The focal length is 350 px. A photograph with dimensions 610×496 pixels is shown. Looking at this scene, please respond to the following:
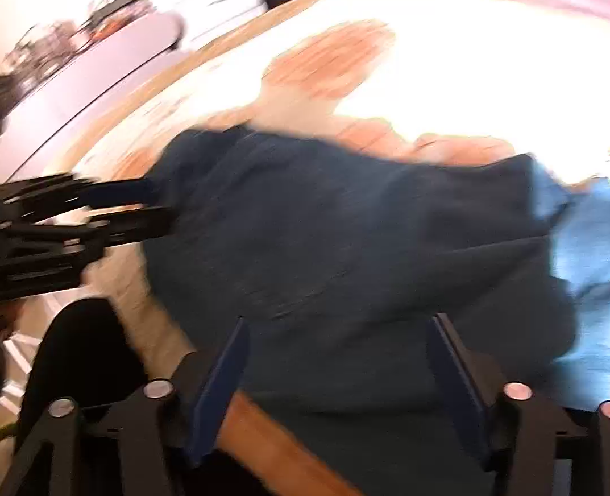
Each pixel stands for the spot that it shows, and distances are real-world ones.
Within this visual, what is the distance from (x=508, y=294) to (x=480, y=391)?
0.105 meters

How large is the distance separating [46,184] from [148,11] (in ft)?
4.517

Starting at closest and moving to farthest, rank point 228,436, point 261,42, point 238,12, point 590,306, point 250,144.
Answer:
point 590,306 < point 228,436 < point 250,144 < point 261,42 < point 238,12

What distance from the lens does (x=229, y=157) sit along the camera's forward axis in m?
0.251

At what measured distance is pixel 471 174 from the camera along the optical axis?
0.676ft

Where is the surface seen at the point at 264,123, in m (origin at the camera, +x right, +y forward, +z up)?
(-0.046, 0.364, 0.135)

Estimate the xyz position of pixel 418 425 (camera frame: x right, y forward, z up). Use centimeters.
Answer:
(5.3, 14.6, -8.6)

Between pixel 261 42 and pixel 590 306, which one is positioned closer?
pixel 590 306

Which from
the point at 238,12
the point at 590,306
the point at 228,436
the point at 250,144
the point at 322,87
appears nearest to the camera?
the point at 590,306

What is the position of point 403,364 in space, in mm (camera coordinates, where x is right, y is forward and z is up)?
(49, 166, -60)

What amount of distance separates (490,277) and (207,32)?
62.92 inches

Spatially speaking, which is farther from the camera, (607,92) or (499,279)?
(607,92)

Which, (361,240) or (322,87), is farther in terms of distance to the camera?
(322,87)

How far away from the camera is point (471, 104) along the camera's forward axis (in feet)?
0.975

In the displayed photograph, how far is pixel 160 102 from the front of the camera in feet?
1.638

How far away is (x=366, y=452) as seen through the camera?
0.147 meters

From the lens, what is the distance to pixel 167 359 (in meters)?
0.231

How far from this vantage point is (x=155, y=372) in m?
0.234

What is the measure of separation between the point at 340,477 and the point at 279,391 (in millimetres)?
57

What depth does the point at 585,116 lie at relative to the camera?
24.7 cm

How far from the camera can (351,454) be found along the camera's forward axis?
5.88 inches

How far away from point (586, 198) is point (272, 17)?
79.5 centimetres

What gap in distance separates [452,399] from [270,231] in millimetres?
174
